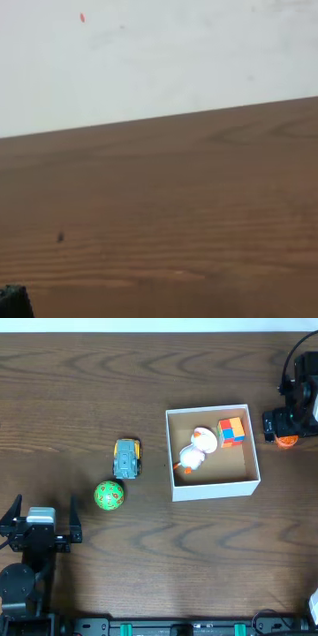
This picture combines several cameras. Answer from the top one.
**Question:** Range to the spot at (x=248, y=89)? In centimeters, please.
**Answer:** 57.7 centimeters

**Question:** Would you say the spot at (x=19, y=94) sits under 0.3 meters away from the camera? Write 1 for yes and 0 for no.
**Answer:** 0

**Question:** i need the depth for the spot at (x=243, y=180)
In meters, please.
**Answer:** 0.424 meters

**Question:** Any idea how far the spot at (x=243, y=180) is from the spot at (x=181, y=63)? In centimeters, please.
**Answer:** 22.8 centimeters

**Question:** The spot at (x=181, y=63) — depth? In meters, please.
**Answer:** 0.571 meters

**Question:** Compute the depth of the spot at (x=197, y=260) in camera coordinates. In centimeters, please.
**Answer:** 33.6 centimeters

